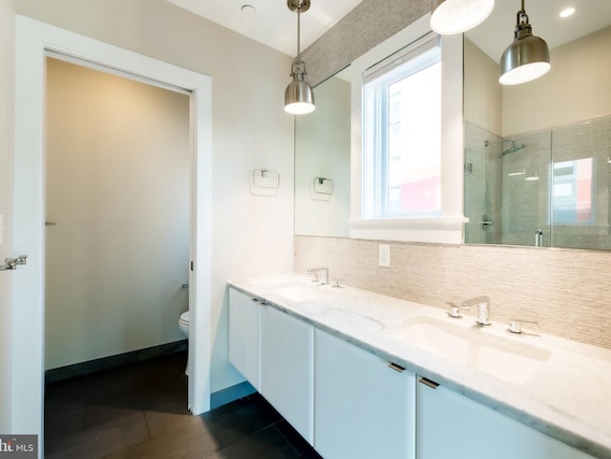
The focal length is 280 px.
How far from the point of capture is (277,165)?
7.02ft

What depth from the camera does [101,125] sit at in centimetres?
228

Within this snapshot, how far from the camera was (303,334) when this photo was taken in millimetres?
1232

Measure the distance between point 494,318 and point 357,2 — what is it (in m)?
1.90

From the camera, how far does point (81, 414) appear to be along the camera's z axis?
5.73 feet

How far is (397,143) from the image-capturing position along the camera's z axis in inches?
65.7

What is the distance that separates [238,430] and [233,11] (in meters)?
2.56

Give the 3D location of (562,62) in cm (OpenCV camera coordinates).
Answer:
(93, -60, 99)

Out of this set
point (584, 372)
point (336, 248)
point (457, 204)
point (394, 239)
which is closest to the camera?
point (584, 372)

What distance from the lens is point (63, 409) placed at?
180cm

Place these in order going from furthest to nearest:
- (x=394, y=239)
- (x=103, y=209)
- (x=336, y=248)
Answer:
1. (x=103, y=209)
2. (x=336, y=248)
3. (x=394, y=239)

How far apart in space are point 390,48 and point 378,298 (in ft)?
4.57

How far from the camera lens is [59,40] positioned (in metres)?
1.36

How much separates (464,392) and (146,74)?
2058 mm

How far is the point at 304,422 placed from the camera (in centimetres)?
122

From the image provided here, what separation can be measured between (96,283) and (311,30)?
8.41 feet

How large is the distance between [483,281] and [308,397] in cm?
90

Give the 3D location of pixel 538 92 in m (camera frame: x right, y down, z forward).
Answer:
(0.89, -0.52, 1.06)

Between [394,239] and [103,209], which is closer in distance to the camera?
[394,239]

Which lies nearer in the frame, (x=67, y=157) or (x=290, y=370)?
(x=290, y=370)

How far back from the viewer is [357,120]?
1.78 m

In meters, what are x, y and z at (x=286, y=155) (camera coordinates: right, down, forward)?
(-0.15, -0.58, 2.19)

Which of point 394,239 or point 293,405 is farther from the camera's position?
point 394,239
